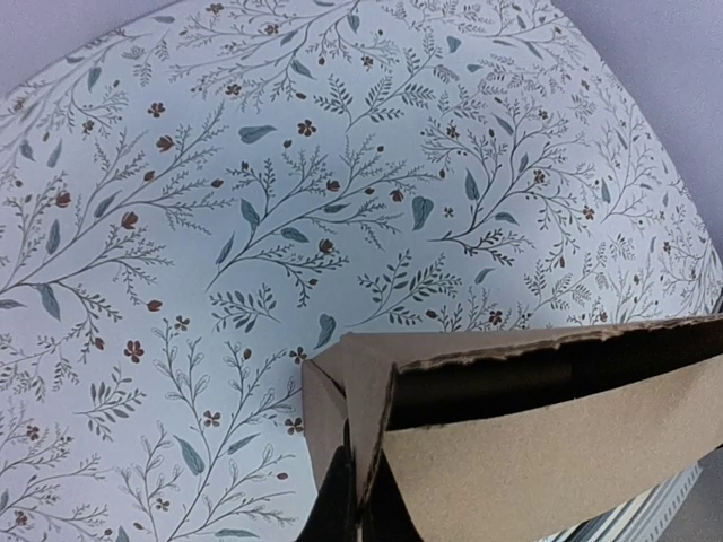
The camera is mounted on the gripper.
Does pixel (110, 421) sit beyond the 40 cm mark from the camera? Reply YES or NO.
NO

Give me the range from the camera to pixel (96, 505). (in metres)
0.219 m

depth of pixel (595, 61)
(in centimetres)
45.7 cm

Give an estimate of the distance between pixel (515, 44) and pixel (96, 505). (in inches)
26.2 in

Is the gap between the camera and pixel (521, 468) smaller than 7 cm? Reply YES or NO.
NO

